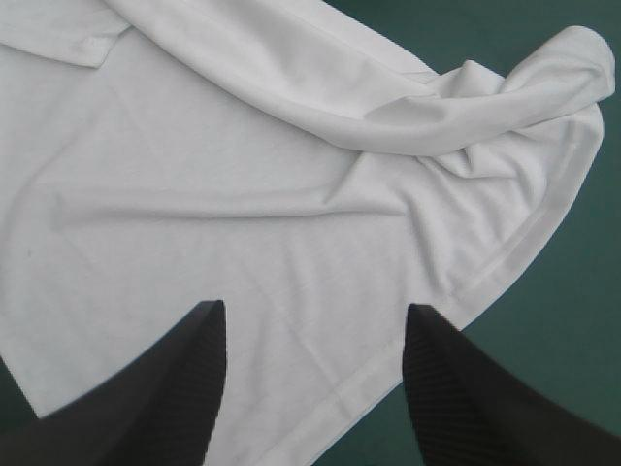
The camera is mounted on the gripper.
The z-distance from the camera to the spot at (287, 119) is 13.3 inches.
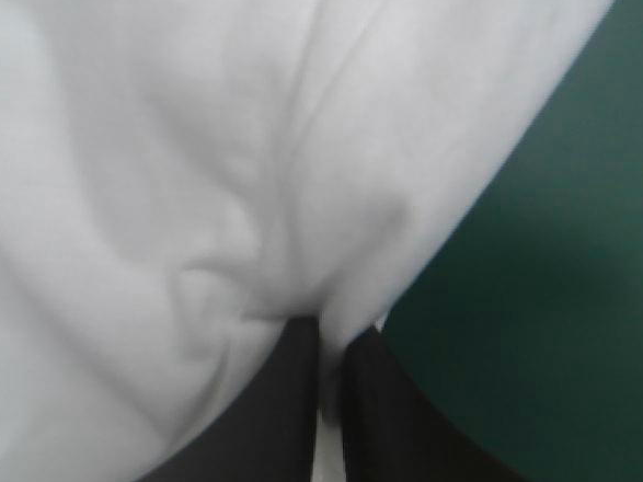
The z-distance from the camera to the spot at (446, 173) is 4.4 inches.
